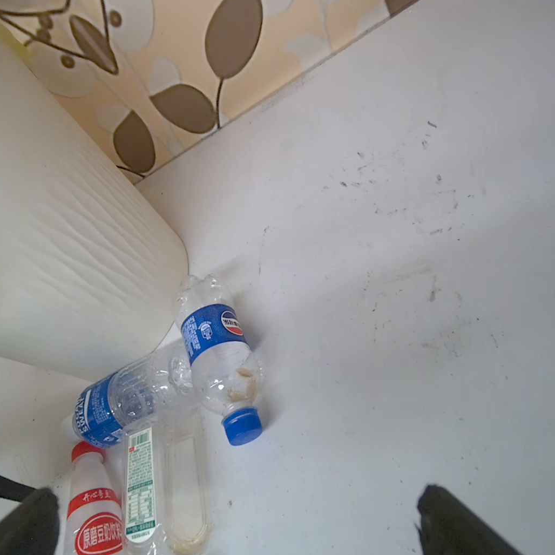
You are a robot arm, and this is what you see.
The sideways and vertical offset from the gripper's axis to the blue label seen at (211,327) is 2.4 cm left and 7.6 cm down.
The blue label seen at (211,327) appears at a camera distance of 32.9 cm.
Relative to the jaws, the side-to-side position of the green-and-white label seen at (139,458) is 8.4 cm left.
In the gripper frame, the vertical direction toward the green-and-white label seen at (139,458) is down.
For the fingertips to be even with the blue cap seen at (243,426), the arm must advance 16.0 cm.
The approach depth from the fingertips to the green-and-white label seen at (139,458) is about 15.7 cm.
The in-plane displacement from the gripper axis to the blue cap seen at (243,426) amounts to 0.5 cm right and 12.6 cm down.
